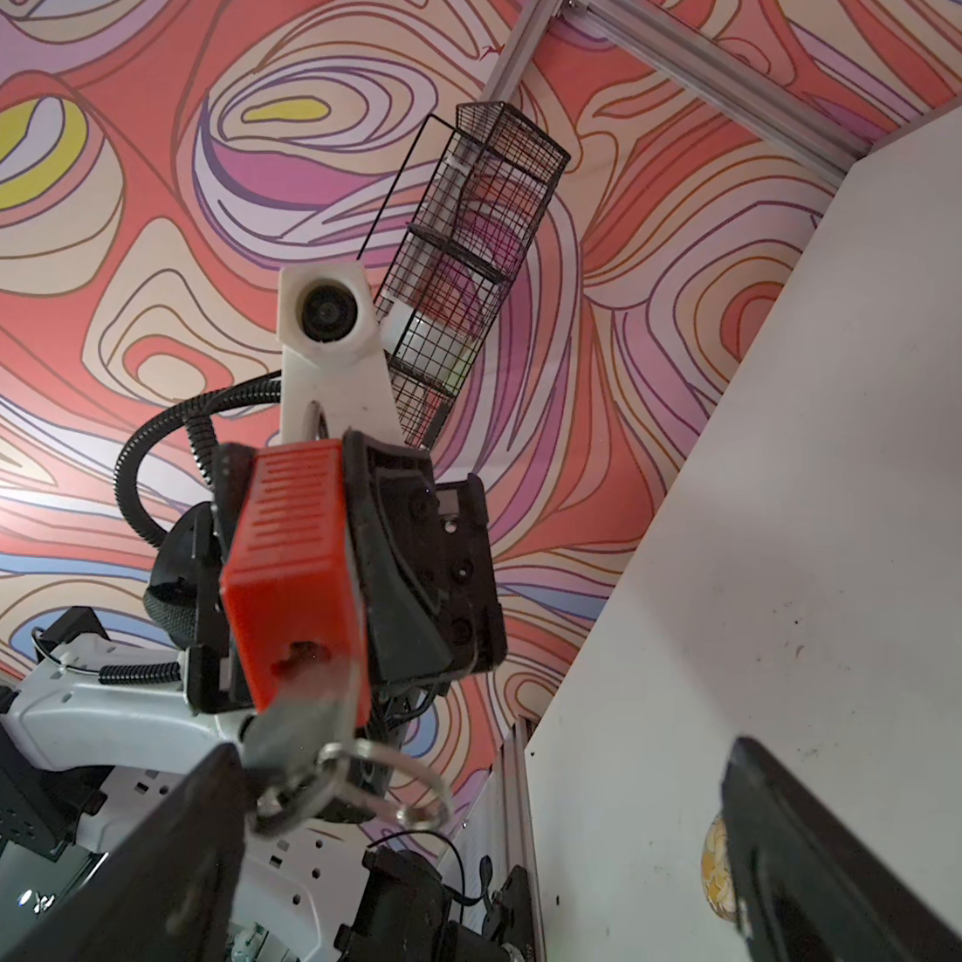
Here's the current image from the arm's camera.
Q: Please say if the red plastic padlock @ (x=292, y=567) is on the left or right of the tool. Tell me briefly.
A: Left, judging by the image.
Q: how far ahead of the gripper tips is the silver key @ (x=306, y=711) along its axis
A rough figure will do. Tell me briefly.
A: Approximately 1 centimeter.
Q: Where is the silver key @ (x=306, y=711) left-right relative to the gripper fingers, and how far? A rough figure will do. Tell me briefly.
A: I'd say 3 centimeters left.
Q: Is the red plastic padlock @ (x=292, y=567) beyond where the jaws end up after a 0.7 centimeters advance along their pointing direction? (yes/no)
A: Yes
